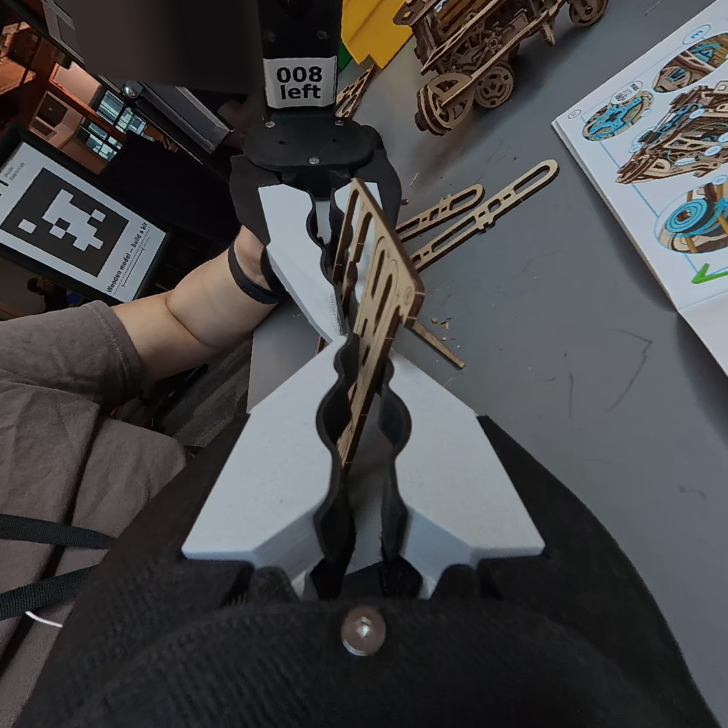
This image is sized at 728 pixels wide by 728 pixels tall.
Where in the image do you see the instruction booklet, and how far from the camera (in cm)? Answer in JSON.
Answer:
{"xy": [716, 201], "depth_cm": 13.1}

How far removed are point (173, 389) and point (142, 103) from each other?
243.3 cm

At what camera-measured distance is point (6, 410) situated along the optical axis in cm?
31.3

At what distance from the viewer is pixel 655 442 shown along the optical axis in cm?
11.9

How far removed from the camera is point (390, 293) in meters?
0.108

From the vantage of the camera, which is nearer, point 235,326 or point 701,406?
point 701,406

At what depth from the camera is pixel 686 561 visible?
0.102m

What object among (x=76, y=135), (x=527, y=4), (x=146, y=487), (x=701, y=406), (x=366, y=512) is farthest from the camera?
(x=76, y=135)

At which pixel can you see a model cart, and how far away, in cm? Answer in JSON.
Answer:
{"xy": [492, 24], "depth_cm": 24.5}

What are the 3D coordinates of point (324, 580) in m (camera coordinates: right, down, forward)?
(-0.019, 0.102, 0.171)

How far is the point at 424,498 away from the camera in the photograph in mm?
72

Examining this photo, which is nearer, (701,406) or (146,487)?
(701,406)

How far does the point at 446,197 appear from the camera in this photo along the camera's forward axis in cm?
26.5

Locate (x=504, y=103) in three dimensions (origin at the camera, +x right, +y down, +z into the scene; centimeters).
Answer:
(10.1, -18.4, 26.7)

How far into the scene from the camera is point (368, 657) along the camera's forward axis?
4.7 centimetres

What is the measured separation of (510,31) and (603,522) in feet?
0.937

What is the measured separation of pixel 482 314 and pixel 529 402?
5.8cm

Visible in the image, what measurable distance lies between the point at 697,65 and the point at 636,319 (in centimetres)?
12.9

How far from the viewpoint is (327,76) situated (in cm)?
20.7
